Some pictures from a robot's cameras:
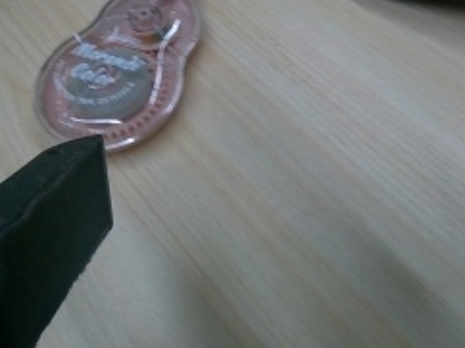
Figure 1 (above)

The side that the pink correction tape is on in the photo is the left.
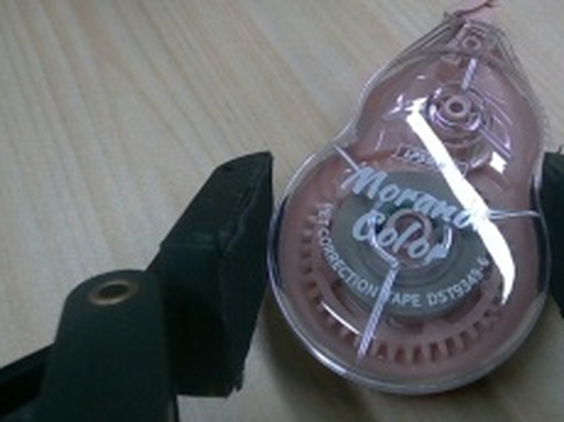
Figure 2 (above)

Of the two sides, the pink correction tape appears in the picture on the right.
